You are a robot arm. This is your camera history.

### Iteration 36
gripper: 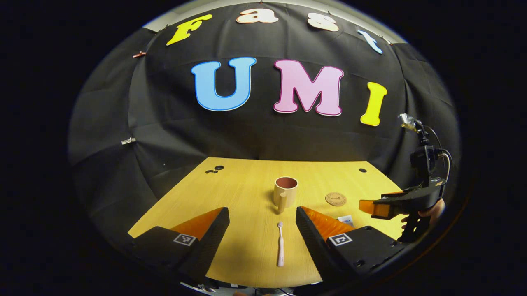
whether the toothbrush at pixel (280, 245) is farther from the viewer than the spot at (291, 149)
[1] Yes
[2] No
2

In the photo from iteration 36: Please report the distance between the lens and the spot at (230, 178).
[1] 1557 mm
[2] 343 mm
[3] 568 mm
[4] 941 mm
3

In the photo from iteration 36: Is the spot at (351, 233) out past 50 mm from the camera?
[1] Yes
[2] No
1


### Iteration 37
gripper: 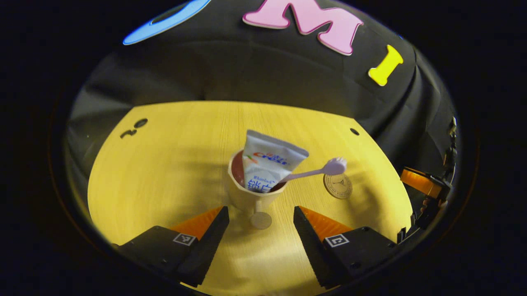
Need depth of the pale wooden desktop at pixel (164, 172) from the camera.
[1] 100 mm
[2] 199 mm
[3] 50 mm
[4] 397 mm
2

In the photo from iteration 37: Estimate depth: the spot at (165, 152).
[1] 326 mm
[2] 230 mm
2

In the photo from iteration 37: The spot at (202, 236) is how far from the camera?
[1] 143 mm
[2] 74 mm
2

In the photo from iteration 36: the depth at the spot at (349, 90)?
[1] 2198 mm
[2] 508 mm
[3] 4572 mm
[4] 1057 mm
2

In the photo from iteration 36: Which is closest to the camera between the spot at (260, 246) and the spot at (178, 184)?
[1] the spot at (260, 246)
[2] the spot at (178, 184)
1

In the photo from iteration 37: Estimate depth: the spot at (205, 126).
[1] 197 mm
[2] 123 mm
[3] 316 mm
3

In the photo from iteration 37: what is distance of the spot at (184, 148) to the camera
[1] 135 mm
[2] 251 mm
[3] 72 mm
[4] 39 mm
2

